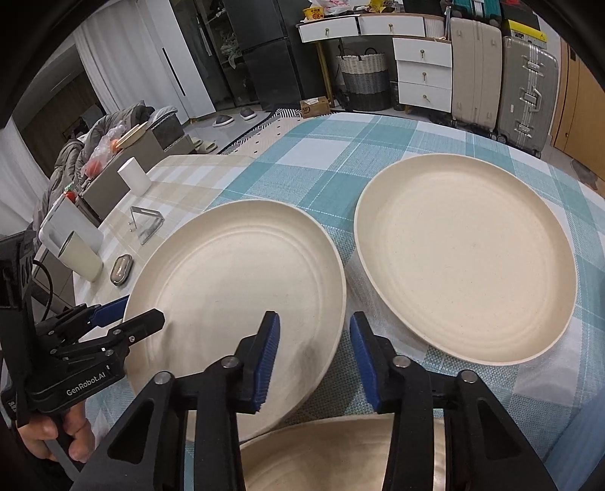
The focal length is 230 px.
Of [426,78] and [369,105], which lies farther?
[369,105]

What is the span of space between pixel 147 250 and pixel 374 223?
18.12 inches

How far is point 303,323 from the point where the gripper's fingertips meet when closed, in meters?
0.03

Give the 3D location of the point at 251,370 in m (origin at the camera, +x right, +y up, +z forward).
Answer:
(-0.022, -0.039, 0.074)

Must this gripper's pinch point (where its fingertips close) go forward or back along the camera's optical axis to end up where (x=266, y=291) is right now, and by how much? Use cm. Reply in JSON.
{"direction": "forward", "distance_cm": 5.0}

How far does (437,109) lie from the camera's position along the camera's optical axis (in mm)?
1189

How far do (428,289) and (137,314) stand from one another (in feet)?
0.86

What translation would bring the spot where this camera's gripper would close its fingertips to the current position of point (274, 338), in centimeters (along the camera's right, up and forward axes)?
(-1.9, 0.1, -2.8)

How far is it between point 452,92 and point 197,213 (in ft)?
5.40

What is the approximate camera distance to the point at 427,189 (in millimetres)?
204

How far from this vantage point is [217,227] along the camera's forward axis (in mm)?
227

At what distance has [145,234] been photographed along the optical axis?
44.0 cm

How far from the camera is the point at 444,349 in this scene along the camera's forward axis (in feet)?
0.35

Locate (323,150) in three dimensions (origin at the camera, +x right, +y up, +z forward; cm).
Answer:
(1.3, 14.1, 27.4)

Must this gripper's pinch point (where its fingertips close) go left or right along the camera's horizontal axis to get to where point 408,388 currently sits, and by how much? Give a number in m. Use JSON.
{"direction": "right", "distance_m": 0.030}

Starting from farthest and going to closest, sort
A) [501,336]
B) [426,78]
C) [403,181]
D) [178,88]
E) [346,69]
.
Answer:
[178,88] → [346,69] → [426,78] → [403,181] → [501,336]

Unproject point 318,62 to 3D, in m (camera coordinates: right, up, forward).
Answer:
(0.046, 1.679, 1.430)

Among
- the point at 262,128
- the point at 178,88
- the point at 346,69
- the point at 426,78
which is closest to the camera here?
the point at 426,78

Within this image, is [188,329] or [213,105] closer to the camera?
[188,329]

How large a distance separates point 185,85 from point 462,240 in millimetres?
3543

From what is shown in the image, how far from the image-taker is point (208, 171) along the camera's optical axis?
524 mm

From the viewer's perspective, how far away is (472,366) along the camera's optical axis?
0.12m

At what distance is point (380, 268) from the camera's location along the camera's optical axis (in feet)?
0.55

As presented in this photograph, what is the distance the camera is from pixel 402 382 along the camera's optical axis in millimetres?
67

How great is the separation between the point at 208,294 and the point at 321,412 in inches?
5.26

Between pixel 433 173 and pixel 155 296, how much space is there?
0.32 meters
